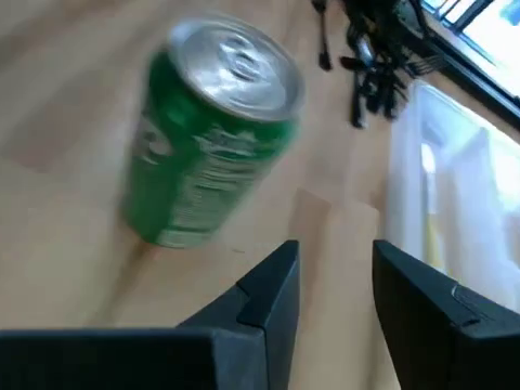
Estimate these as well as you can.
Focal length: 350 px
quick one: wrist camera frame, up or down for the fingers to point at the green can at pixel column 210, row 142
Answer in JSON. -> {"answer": "up"}
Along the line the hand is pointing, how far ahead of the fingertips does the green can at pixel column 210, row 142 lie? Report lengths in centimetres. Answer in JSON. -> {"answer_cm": 3.1}
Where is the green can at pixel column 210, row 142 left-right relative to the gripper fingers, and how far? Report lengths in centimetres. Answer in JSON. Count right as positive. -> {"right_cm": -4.5}
